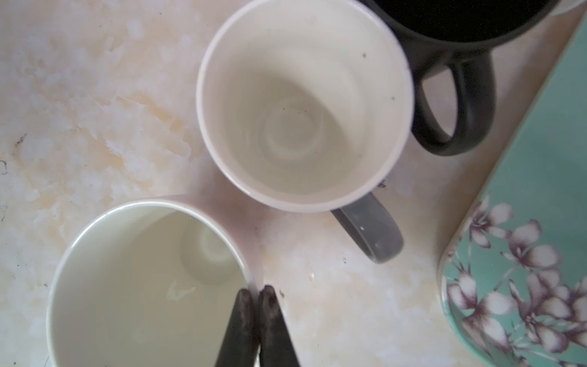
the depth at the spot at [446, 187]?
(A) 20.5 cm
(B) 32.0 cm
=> A
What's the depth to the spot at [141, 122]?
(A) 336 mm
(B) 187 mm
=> B
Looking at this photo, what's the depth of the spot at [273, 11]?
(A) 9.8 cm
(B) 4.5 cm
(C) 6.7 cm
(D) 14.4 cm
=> A
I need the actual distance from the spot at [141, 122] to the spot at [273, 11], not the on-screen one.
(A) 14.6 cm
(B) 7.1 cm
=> A
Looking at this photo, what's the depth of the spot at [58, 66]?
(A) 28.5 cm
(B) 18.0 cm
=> B
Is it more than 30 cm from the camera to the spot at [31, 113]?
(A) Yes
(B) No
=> B
